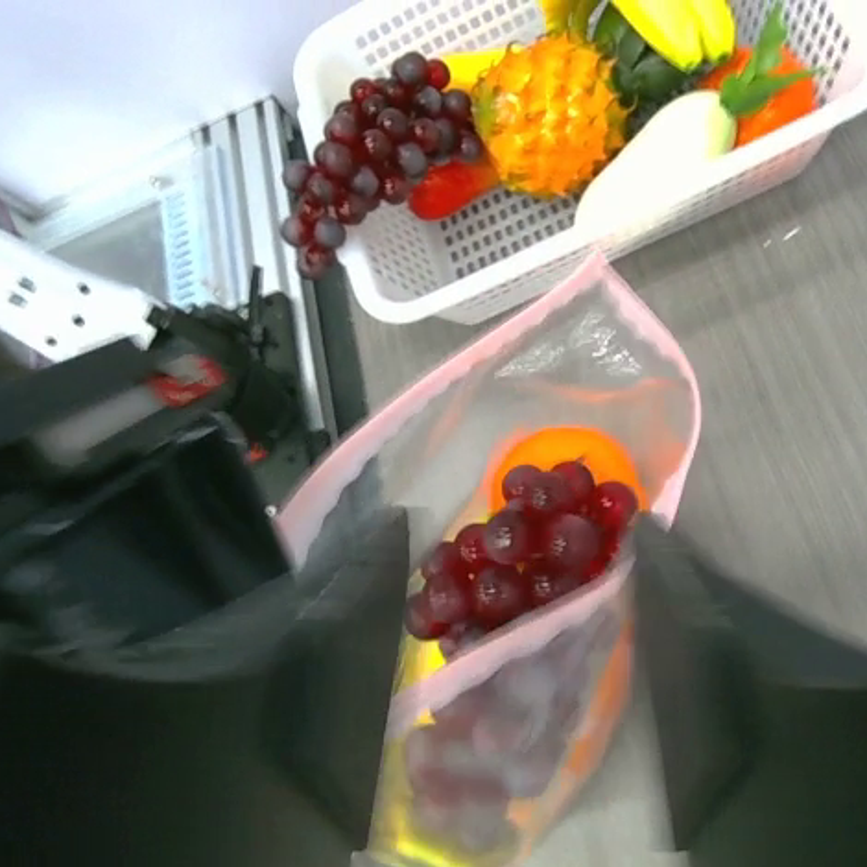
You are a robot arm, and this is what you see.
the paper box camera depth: Not in the image.
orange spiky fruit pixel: column 550, row 109
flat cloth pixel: Not in frame.
